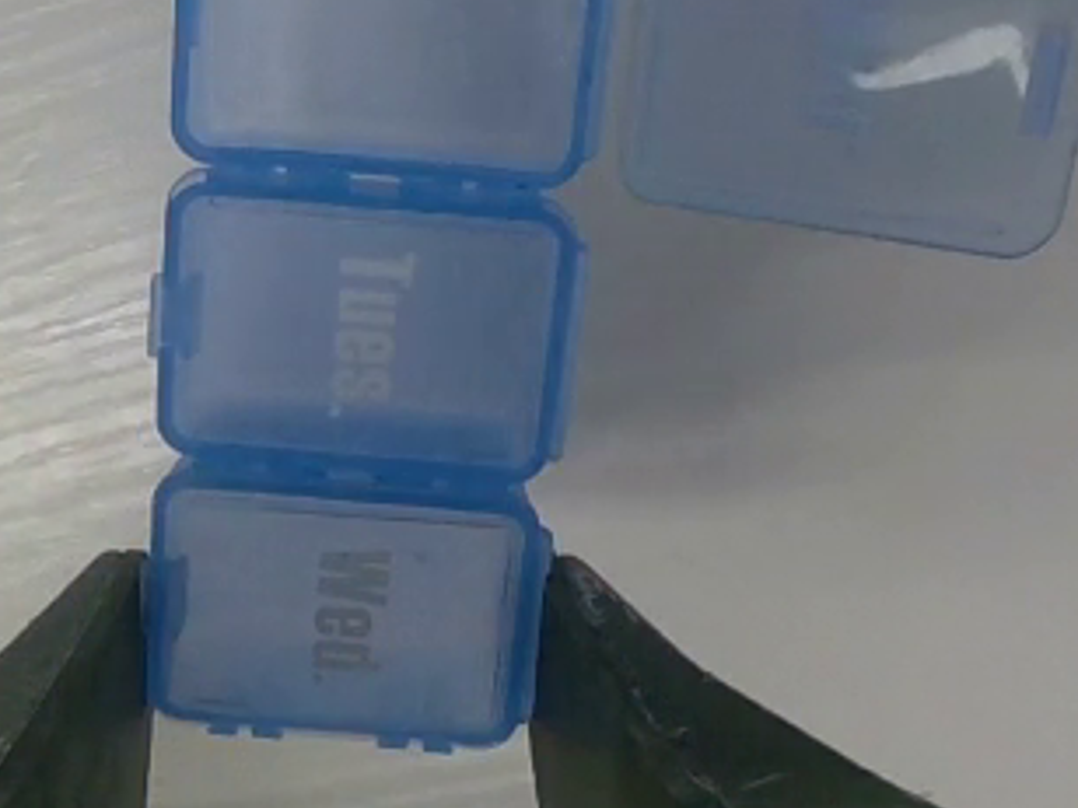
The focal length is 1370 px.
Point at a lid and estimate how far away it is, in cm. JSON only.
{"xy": [327, 610], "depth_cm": 14.1}
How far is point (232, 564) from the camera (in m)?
0.140
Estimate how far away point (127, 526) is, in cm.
18.6
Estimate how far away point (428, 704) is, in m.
0.143
